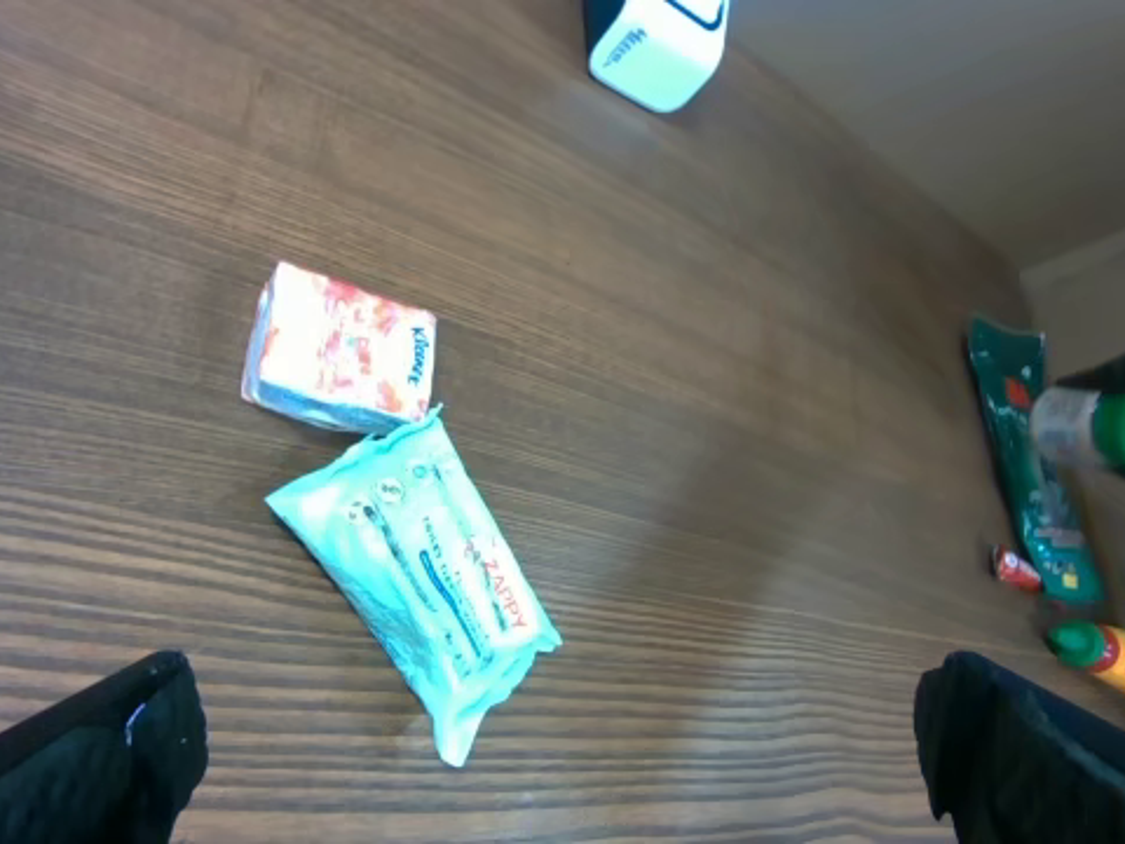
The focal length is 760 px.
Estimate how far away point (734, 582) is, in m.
0.451
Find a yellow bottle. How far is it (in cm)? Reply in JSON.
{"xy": [1109, 657], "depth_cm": 65.5}
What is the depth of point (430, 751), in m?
0.304
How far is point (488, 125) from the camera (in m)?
0.444
